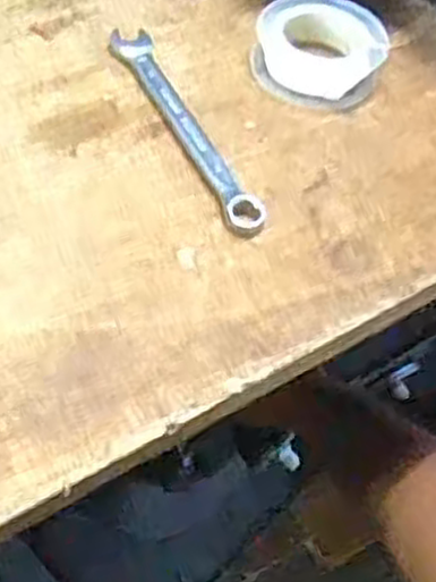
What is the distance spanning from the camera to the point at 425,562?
16.33 inches

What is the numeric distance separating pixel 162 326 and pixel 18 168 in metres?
0.10

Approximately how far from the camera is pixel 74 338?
0.956 ft

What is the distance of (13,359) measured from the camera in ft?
0.93

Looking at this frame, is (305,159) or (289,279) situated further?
(305,159)

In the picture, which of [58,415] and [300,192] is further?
[300,192]

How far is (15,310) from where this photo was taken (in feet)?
0.97

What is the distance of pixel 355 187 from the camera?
362mm

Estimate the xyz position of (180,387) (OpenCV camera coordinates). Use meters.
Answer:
(-0.013, 0.033, 0.287)

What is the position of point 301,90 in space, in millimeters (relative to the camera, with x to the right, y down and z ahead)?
(38, -93, 397)

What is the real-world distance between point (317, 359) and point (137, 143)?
0.13 meters

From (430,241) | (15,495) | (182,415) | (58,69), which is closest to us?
(15,495)

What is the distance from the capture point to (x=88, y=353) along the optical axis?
289 mm

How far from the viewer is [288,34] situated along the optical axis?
0.39 metres

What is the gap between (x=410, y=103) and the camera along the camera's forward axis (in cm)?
40.7

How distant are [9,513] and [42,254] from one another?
0.344ft

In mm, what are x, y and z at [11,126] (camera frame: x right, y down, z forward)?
(-90, -71, 357)

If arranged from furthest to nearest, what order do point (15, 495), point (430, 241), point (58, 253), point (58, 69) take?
point (58, 69) > point (430, 241) > point (58, 253) > point (15, 495)

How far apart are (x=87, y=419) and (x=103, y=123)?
0.15m

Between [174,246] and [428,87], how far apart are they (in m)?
0.17

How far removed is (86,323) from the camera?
296 millimetres

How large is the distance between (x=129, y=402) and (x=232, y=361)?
0.04 metres

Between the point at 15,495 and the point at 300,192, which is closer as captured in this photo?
the point at 15,495
